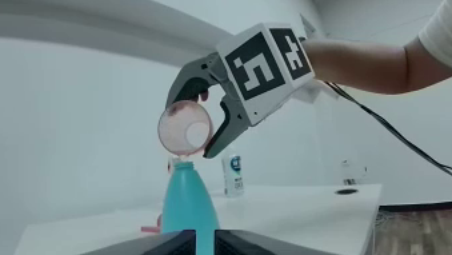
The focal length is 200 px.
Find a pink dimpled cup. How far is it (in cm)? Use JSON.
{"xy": [186, 123], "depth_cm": 27.9}
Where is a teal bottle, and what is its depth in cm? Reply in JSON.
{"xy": [188, 208], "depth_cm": 22.5}
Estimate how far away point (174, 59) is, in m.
0.901
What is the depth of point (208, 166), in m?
0.904
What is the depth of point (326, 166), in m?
1.859
